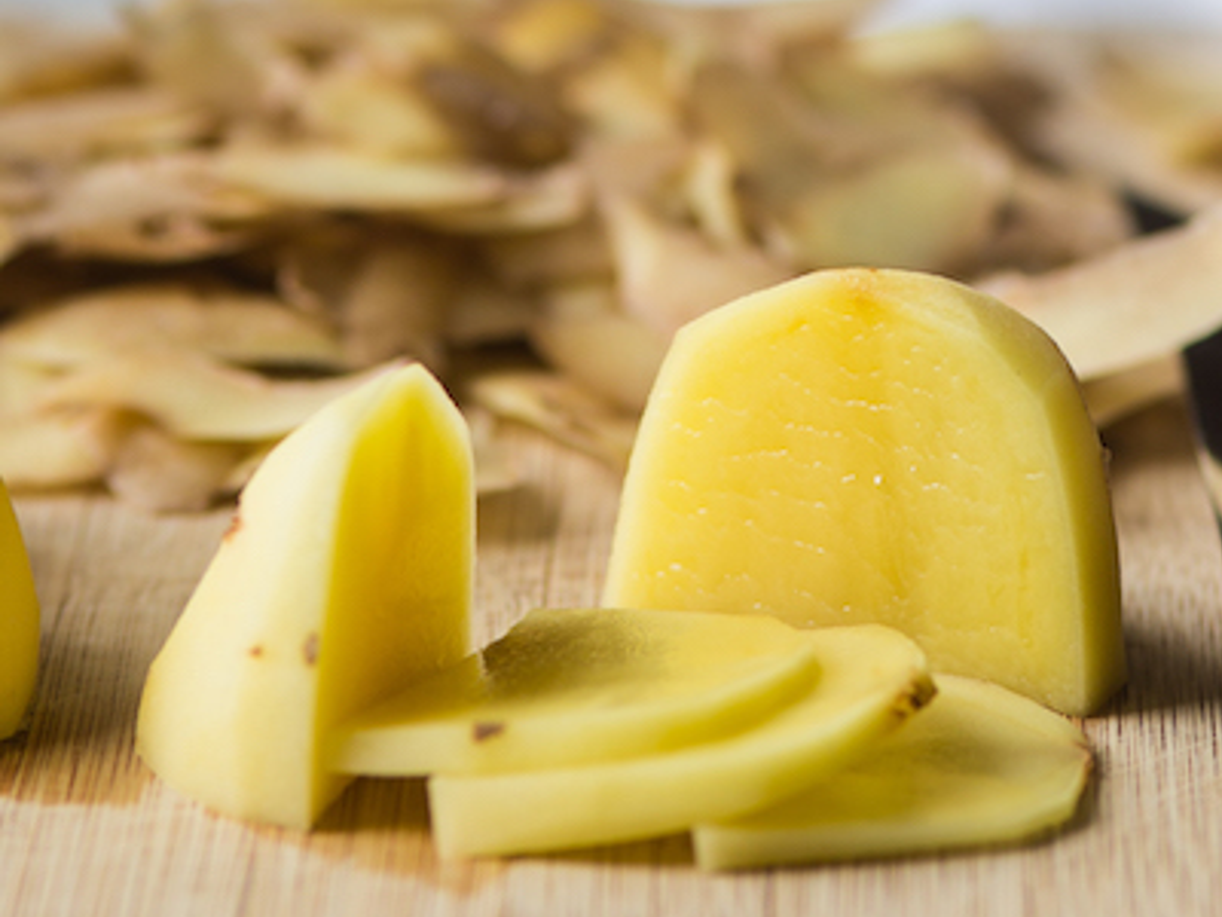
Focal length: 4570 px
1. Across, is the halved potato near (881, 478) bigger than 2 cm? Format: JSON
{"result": true}
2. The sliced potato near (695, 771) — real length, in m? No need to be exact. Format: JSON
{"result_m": 0.06}
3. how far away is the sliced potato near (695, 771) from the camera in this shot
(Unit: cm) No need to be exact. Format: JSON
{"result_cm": 52}
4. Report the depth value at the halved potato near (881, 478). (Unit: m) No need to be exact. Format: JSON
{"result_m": 0.56}
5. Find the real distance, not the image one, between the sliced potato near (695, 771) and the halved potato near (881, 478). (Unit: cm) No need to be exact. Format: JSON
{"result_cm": 6}
